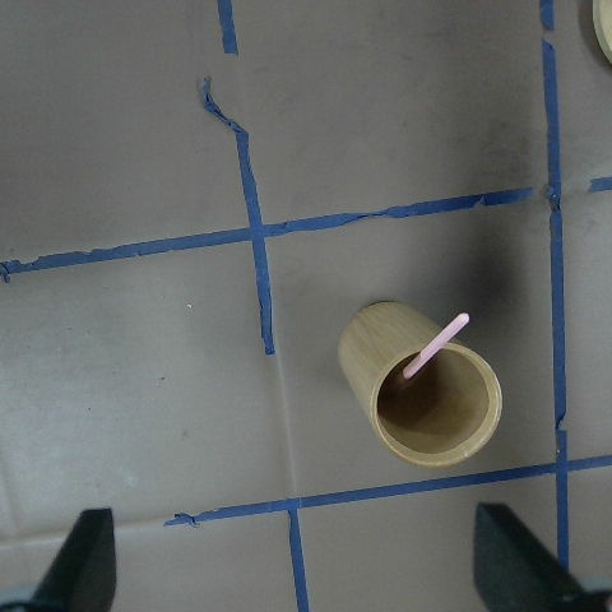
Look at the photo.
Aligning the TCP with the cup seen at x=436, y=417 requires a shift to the right.
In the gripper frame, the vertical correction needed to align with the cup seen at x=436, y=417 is 0.045 metres down.
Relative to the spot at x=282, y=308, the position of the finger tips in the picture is lower.
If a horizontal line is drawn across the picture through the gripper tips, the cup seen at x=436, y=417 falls above it.
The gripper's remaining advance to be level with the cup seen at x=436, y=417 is 0.258 metres.
